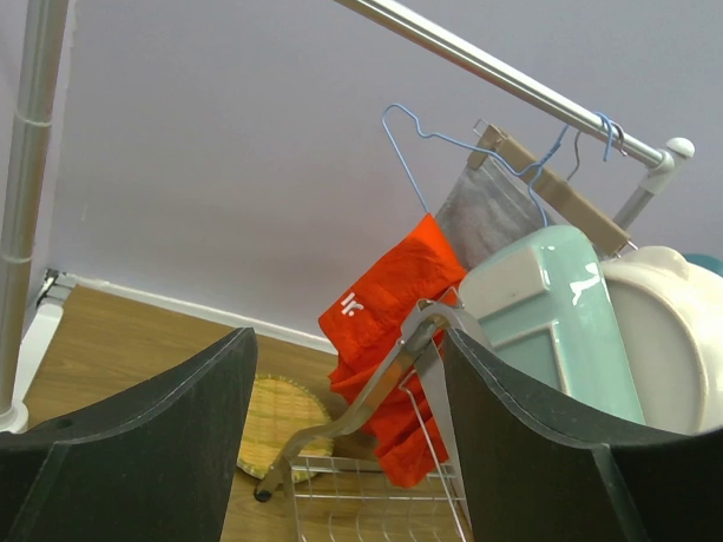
i need the depth for the spot at pixel (273, 120)
1. 0.652 metres
2. 1.017 metres
3. 1.588 metres
1
So how far away from us is the spot at pixel (329, 460) in this picture?
1. 1.392 metres
2. 0.645 metres
2
Which is nearer to us in this shot, the spot at pixel (602, 52) or the spot at pixel (30, 40)?
1. the spot at pixel (602, 52)
2. the spot at pixel (30, 40)
2
So how far away from us is the spot at pixel (61, 157) in this picture?
1. 1.309 metres
2. 2.652 metres
3. 0.646 metres
4. 0.319 metres
3
What's the distance to the spot at pixel (212, 303) from the camera position?
1. 3.523 metres
2. 0.823 metres
3. 0.398 metres
4. 1.703 metres
2
Measure the straight-line distance from the spot at pixel (61, 157) to the spot at pixel (329, 460).
1. 0.260 metres
2. 0.566 metres
2
Camera-to-spot at pixel (479, 185) range?
1. 0.584 metres
2. 0.936 metres
3. 1.500 metres
4. 0.364 metres
1
